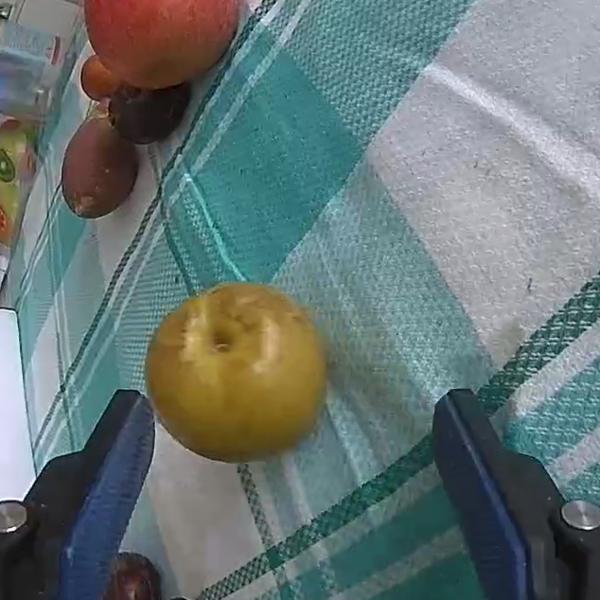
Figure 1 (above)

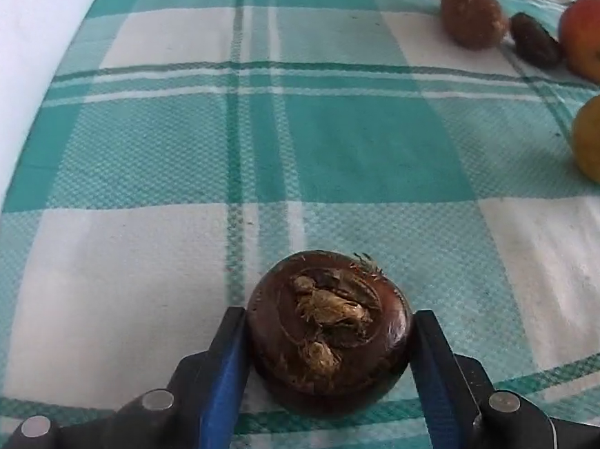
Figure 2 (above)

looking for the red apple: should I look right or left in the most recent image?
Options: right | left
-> right
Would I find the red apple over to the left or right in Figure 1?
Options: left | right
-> left
